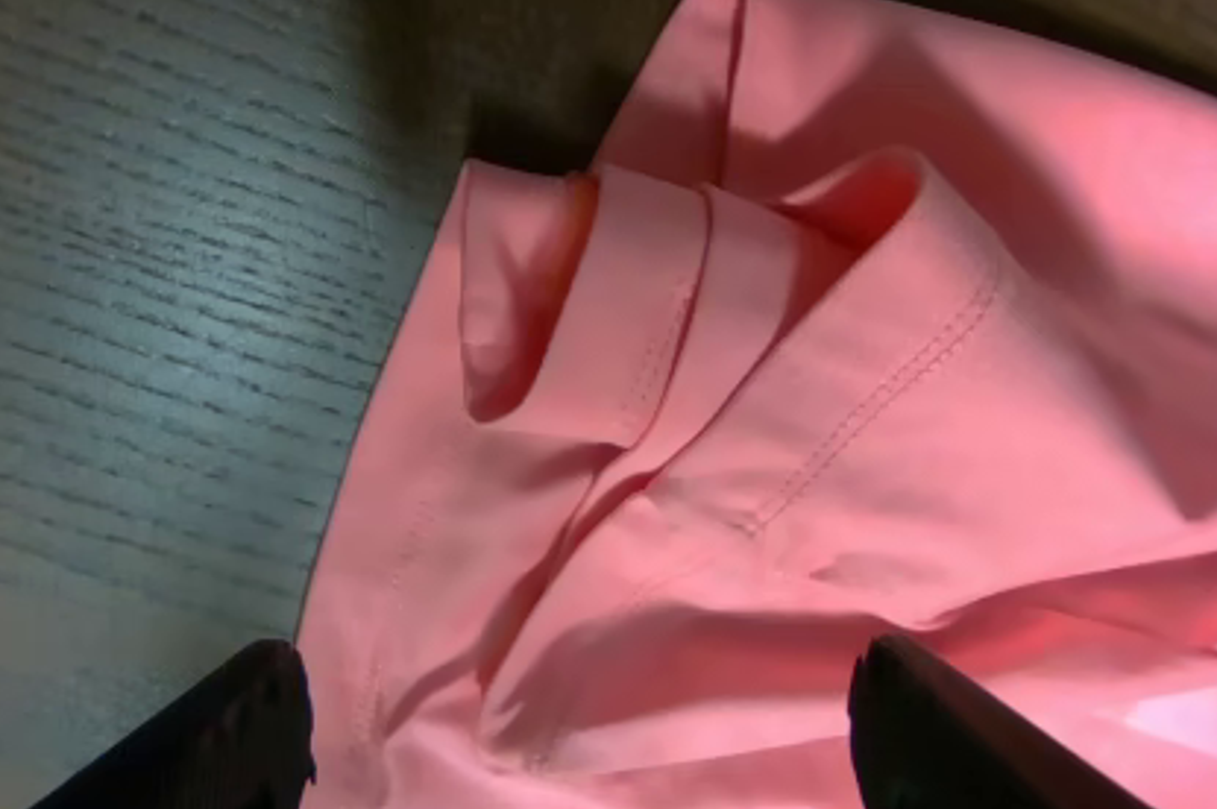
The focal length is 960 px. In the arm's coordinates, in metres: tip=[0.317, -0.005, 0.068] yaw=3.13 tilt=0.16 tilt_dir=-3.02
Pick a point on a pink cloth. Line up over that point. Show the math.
Pink cloth: at (963, 353)
Where the gripper would land: (520, 420)
Gap right in the picture ≈ 0.065 m
Gap up in the picture ≈ 0.012 m
Picture right, in the arm's axes = (cos(yaw), sin(yaw)) = (cos(3.13), sin(3.13)) = (-1.000, 0.012)
Picture up, in the arm's axes = (-sin(yaw), cos(yaw)) = (-0.012, -1.000)
Move = gap right × picture right + gap up × picture up = 0.065 × (-1.000, 0.012) + 0.012 × (-0.012, -1.000) = (-0.065, -0.011) m
Target = tip + move = (0.317, -0.005) + (-0.065, -0.011) = (0.252, -0.016) m
Length of the move = √((-0.065)² + (-0.011)²) = 0.066 m
Lined up before the move (within 0.02 m)? 0.066 ≥ 0.02, so no
